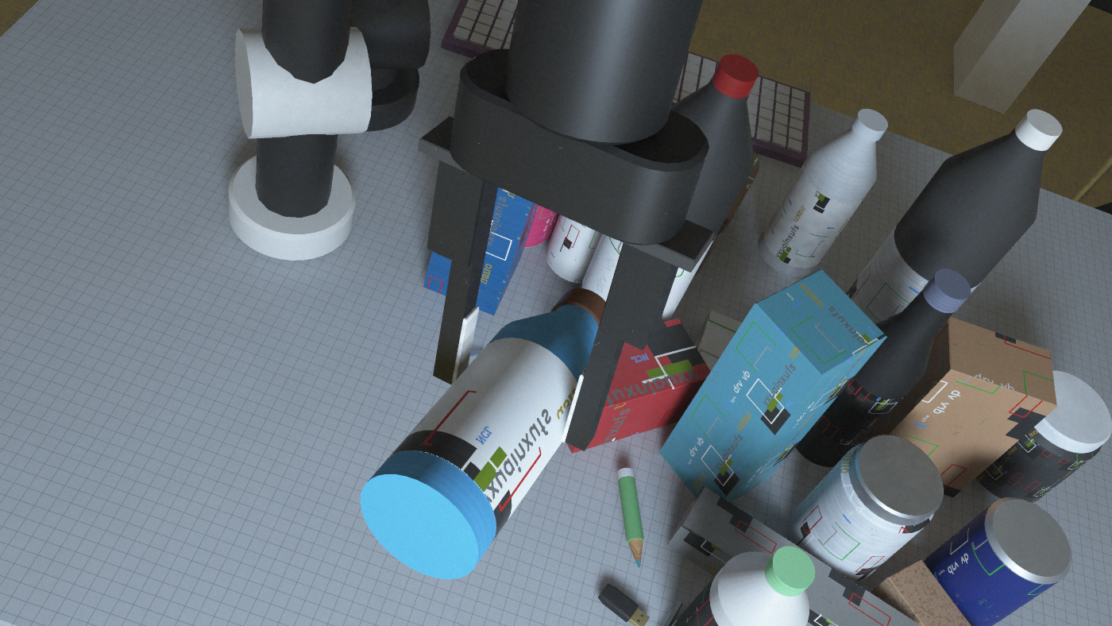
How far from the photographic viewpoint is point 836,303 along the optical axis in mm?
781

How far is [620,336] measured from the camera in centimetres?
42.5

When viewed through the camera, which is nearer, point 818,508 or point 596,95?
point 596,95

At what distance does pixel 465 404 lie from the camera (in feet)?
1.47

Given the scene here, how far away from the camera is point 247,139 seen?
3.370 feet

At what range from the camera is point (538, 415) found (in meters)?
0.46

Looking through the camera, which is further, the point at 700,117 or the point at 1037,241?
the point at 1037,241

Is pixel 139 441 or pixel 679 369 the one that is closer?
pixel 139 441

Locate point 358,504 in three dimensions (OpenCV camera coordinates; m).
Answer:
(-0.154, 0.150, 0.824)

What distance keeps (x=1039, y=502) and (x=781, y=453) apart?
302mm

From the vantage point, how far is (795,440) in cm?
87.1

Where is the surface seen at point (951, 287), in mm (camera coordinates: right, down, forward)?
(300, -19, 800)

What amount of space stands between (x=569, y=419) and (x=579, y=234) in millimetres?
511

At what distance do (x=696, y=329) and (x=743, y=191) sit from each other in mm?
154

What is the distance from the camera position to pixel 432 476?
16.25 inches

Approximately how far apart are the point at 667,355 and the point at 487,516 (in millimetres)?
500

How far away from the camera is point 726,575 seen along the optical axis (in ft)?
2.40
